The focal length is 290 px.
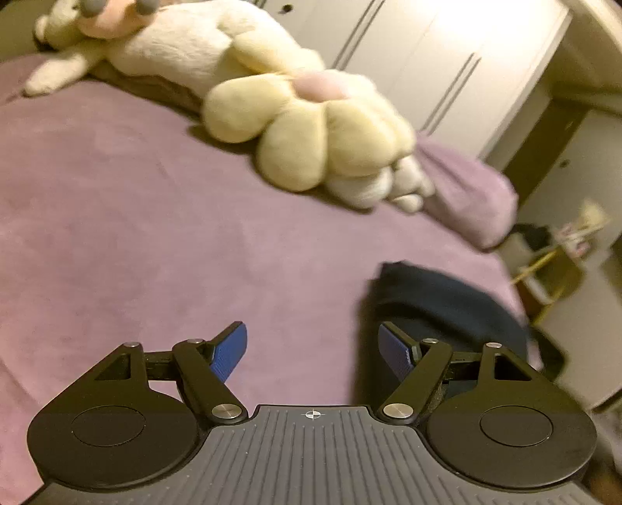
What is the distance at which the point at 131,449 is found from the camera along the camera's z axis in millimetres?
41

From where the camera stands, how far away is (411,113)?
5.993ft

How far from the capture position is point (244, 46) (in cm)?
51.2

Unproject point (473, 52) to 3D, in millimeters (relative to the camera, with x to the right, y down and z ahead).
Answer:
(1159, -1475, 1424)

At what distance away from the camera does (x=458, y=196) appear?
78.1 centimetres

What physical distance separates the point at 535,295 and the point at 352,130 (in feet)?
6.766

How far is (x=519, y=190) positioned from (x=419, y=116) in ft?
6.124

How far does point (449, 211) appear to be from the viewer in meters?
0.790

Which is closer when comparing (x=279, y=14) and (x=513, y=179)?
(x=279, y=14)

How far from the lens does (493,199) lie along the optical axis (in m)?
0.771

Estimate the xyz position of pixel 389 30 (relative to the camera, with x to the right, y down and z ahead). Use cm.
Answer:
(55.1, -160.3, 150.6)

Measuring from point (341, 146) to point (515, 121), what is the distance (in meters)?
3.758

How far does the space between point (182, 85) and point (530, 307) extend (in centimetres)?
251.0

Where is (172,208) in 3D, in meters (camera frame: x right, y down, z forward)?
(-0.207, -0.075, 0.389)

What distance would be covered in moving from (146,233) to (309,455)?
1.189ft

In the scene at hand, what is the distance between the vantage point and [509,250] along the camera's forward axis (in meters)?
2.019

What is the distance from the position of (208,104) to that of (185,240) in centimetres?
36.0

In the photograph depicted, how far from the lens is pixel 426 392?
6.7 cm

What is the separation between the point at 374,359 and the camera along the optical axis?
0.329 m

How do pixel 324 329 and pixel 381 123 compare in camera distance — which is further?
pixel 381 123

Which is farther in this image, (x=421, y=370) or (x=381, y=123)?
(x=381, y=123)

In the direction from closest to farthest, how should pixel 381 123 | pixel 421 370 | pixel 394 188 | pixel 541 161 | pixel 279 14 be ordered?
pixel 421 370 → pixel 381 123 → pixel 394 188 → pixel 279 14 → pixel 541 161

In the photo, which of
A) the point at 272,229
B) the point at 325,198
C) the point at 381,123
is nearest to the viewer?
the point at 272,229
